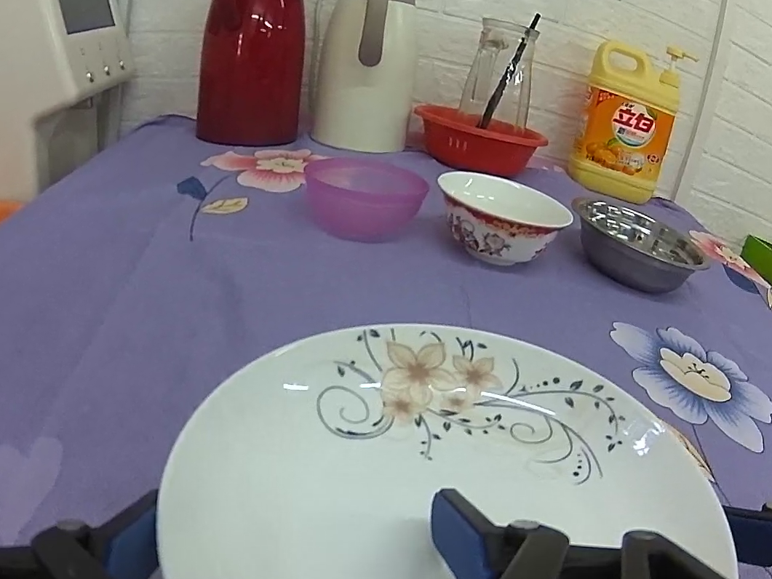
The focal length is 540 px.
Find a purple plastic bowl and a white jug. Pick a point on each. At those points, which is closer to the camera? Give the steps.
Purple plastic bowl: at (363, 200), depth ~ 38.1 cm
White jug: at (363, 105), depth ~ 61.7 cm
Compare the depths: 38.1 < 61.7
Answer: purple plastic bowl
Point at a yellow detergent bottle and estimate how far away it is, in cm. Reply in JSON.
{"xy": [630, 108], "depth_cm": 63.0}
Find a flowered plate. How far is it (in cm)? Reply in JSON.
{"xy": [303, 479], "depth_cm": 17.6}
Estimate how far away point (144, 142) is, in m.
0.594
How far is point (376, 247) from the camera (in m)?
0.407
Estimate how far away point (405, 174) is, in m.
0.440
